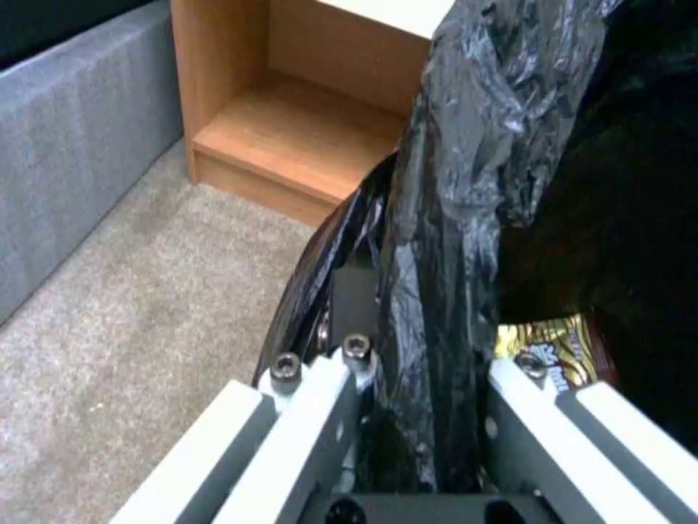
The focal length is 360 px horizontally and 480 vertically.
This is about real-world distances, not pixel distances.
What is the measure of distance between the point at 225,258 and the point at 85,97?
9.35 inches

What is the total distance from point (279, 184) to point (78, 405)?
13.91 inches

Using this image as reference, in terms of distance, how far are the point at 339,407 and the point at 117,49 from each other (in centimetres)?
58.4

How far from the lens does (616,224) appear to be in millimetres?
191

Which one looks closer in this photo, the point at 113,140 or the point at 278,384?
the point at 278,384

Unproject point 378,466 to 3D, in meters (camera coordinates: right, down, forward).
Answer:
(0.008, 0.040, 0.092)

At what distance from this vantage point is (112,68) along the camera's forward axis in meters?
0.496

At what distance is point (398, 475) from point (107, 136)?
1.915 feet

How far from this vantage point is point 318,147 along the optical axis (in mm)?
646

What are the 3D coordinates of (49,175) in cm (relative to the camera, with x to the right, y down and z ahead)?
(-36.5, -7.9, 42.9)

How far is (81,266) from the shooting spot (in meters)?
0.482

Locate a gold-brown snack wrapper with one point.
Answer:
(548,350)

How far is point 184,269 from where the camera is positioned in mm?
515

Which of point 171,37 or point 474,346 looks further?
point 171,37

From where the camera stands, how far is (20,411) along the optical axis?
366 mm

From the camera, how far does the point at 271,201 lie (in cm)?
61.8

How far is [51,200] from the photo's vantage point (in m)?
0.437
